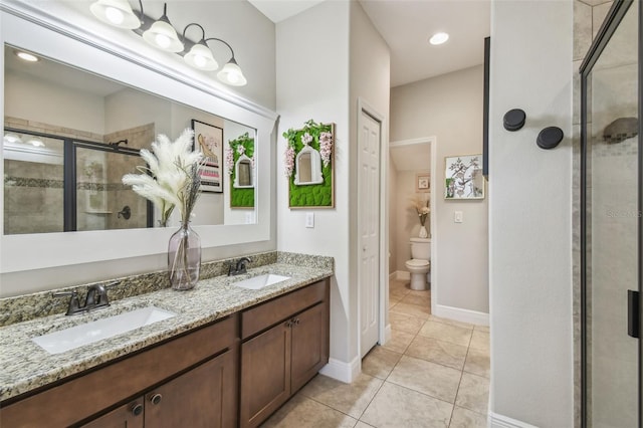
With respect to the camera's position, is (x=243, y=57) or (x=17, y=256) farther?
(x=243, y=57)

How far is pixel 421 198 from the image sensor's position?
4824 millimetres

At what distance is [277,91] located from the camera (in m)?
2.46

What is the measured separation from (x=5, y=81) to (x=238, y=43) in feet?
4.61

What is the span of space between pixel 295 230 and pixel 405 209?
3.17 m

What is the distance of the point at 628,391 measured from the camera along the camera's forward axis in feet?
3.21

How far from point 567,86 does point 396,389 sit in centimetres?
212

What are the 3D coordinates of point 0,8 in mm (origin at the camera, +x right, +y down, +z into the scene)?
(-1267, -811, 1106)

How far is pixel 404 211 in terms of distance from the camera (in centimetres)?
501

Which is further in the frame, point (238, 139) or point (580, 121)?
point (238, 139)

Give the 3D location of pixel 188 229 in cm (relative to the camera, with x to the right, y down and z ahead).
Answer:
(-77, 9, 162)

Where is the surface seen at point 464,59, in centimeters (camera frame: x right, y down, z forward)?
(157, -169, 307)

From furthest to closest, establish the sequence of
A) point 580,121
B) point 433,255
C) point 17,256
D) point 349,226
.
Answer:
point 433,255
point 349,226
point 580,121
point 17,256

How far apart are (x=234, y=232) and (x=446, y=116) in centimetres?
280

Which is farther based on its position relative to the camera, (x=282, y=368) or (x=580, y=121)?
(x=282, y=368)

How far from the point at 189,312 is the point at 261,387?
0.65m

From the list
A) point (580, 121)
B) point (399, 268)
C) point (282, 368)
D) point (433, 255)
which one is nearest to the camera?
point (580, 121)

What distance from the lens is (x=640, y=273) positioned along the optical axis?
85 cm

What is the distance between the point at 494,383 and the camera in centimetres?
158

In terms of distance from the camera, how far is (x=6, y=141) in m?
1.14

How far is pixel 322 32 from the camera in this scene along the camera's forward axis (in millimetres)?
2211

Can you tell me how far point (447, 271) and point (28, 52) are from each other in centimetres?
375

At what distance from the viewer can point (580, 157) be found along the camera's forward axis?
4.58 feet
